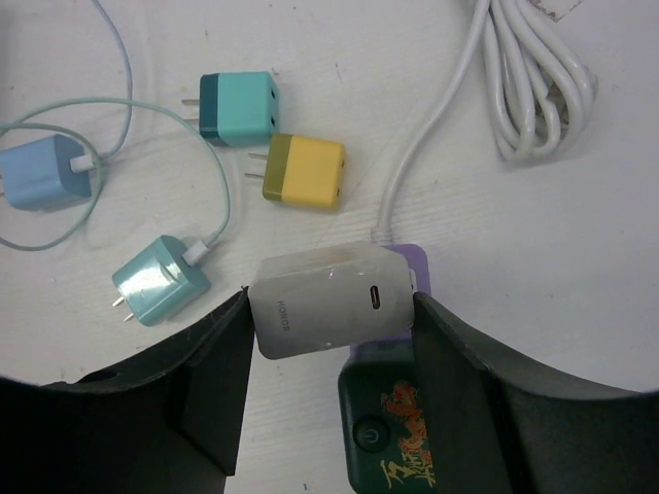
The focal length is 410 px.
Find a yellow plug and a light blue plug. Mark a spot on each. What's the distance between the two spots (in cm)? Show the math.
Yellow plug: at (303, 175), depth ≈ 23.9 cm
Light blue plug: at (157, 283), depth ≈ 24.6 cm
Difference in the image plane ≈ 11.0 cm
Depth difference = 24.6 - 23.9 = 0.7 cm
Total distance = √(difference in the image plane² + depth difference²) = √(11.0² + 0.7²) = 11.0 cm
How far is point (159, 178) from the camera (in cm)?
27.9
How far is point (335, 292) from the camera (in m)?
0.13
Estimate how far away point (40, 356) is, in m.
0.28
